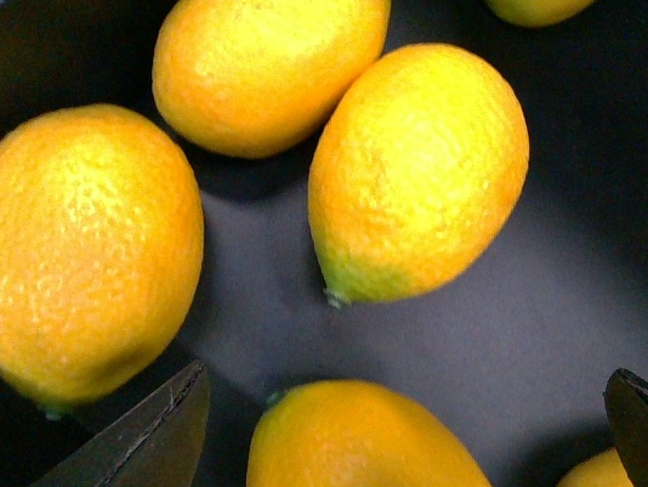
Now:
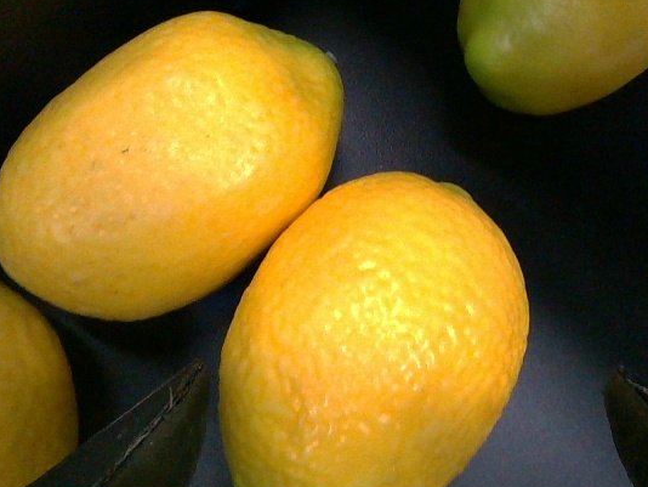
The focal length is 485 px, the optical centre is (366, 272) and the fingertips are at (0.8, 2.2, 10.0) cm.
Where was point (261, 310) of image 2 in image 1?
[347, 118]
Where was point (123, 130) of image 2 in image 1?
out of view
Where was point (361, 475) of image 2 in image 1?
[419, 220]
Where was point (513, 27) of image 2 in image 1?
out of view
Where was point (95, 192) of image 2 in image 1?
[237, 33]
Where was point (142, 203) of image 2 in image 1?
[267, 42]
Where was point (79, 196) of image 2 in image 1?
[226, 36]
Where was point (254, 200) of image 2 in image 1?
[338, 51]
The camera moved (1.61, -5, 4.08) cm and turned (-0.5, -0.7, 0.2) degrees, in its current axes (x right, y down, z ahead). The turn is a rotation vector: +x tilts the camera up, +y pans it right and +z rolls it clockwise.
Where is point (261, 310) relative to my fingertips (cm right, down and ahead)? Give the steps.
Match in image 1: (347, 118)
Lens distortion: small
Without the rotation = (347, 118) rotated by (0.5, 0.7, -0.2) degrees = (352, 113)
Parallax in y = 113 - 310 = -197 px
Pixels from centre = 113 - 272 = -159 px
Depth = (focal length × move down - pixels from centre × move ahead) / parallax = (485 × (-5) - (-159) × 4.08) / (-197) = (-2425 - (-648.72)) / (-197) = -1776.28 / (-197) = 9.0 cm
Right of the camera = (x - centre x) × depth / focal length = (261 - 366) × 9.0 / 485 = -1.9 cm
Down from the camera = (y - centre y) × depth / focal length = (310 - 272) × 9.0 / 485 = 0.7 cm
Offset = (right, down, depth) - fingertips = (-1.9, 0.7, 9.0) - (0.8, 2.2, 10.0) = (-2.7, -1.5, -1.0) cm
Between the fingers? no
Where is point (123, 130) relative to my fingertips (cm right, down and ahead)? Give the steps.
Match in image 1: out of view, so can't triangulate
Depth ≈ 8.8 cm
Right of the camera = (x - centre x) × depth / focal length = (123 - 366) × 8.8 / 485 = -4.4 cm
Down from the camera = (y - centre y) × depth / focal length = (130 - 272) × 8.8 / 485 = -2.6 cm
Offset = (right, down, depth) - fingertips = (-4.4, -2.6, 8.8) - (0.8, 2.2, 10.0) = (-5.2, -4.8, -1.2) cm
Between the fingers? no
